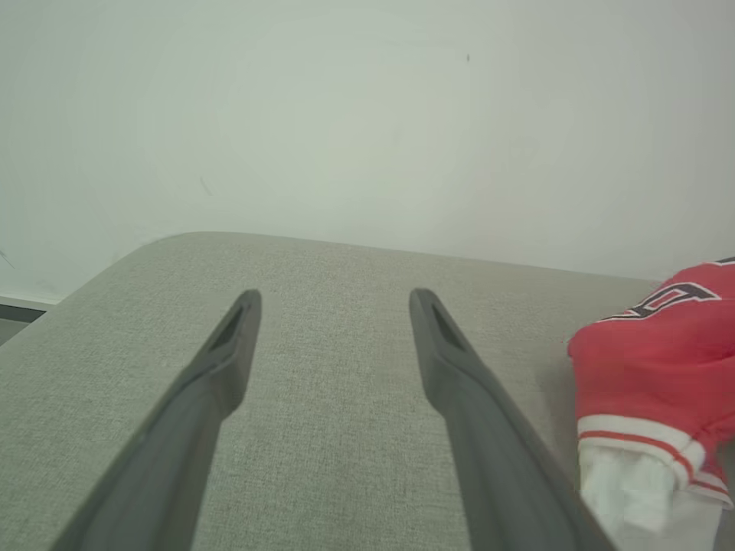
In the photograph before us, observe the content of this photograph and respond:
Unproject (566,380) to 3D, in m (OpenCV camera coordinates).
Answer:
(0.151, 0.080, 0.289)

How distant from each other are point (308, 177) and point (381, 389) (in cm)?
45.6

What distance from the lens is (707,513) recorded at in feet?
0.671

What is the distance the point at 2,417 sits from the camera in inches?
8.18

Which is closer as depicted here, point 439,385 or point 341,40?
point 439,385

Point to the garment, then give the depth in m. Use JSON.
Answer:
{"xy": [690, 353], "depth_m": 0.220}

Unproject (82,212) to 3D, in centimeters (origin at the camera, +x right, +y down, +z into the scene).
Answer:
(-54.1, -12.2, 65.2)

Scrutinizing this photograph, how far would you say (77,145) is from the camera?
0.601 m

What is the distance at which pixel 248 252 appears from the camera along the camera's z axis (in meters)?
0.447

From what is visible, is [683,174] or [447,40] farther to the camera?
[683,174]

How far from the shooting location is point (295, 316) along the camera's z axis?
324mm

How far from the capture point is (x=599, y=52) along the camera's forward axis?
554 mm

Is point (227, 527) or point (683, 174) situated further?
point (683, 174)

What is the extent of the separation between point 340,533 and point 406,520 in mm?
35

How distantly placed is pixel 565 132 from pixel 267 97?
463mm

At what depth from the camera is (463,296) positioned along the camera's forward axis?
0.387m

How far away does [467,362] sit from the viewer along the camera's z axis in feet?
0.269

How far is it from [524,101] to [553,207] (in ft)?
0.583
